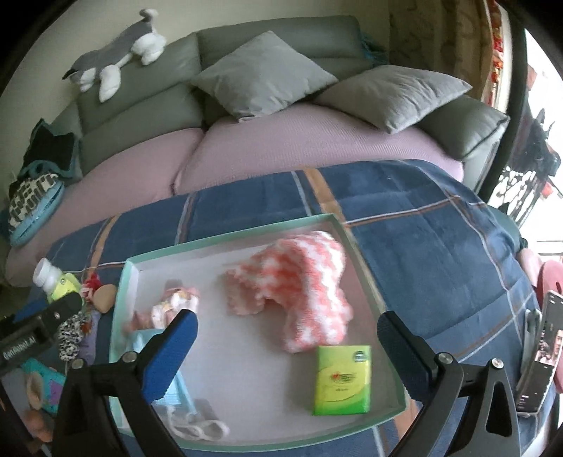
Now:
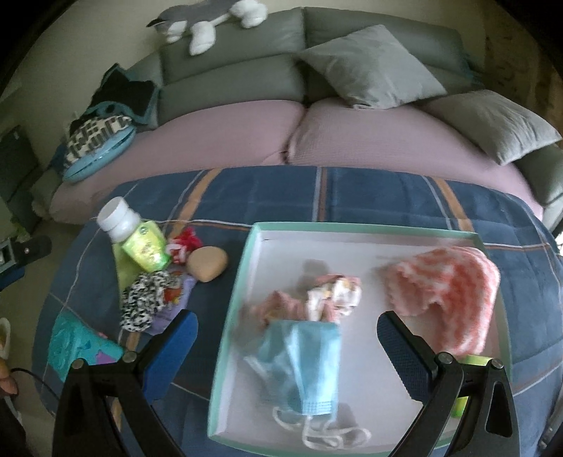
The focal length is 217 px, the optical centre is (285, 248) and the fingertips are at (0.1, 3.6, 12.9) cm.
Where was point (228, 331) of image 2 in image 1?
[113, 347]
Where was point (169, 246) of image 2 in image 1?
[81, 290]
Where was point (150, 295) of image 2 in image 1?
[72, 330]
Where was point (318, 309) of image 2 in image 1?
[162, 319]
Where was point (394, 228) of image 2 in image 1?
[233, 234]
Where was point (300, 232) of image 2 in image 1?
[162, 258]
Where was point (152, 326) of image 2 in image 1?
[79, 354]
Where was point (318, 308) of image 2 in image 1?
[162, 319]
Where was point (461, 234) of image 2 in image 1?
[312, 219]
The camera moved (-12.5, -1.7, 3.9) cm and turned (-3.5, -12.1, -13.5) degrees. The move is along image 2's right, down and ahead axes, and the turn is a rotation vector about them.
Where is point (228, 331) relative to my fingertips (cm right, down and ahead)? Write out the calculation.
Same point in image 1: (113, 347)
Lens distortion: too large to triangulate
Estimated depth ≈ 17.7 cm
Right of the camera ≈ -5.0 cm
Down from the camera ≈ 7.3 cm
Offset = (right, down, depth) - fingertips = (-5.0, 7.3, 17.7) - (0.1, 3.6, 12.9) = (-5.1, 3.7, 4.8) cm
Would closing now pinch that exact spot? no
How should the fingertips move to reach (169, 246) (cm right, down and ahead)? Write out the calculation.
Same point in image 1: (81, 290)
Lens distortion: too large to triangulate
Estimated depth ≈ 24.6 cm
Right of the camera ≈ -14.5 cm
Down from the camera ≈ -0.1 cm
Offset = (right, down, depth) - fingertips = (-14.5, -0.1, 24.6) - (0.1, 3.6, 12.9) = (-14.6, -3.7, 11.7) cm
Would closing now pinch that exact spot? no
